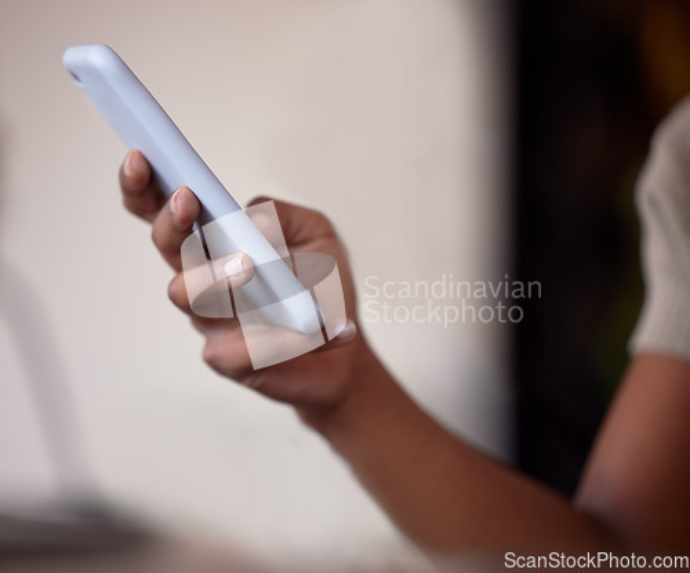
**Let me know the depth of the smartphone.**
355 mm

**How far is the spot at pixel <106, 15> away from the smartphone at pixel <192, 174>?**
100 mm

**Give me the depth of the spot at pixel <286, 105>.**
442 mm

**How far away does the spot at pixel <468, 195> sit from the point where this was shot?**
512 mm

**Please give distance of the spot at pixel <286, 105> from the spot at pixel <468, 195>.**
125 mm

**Give me the range from the camera to the spot at pixel <106, 15>.**
403 mm

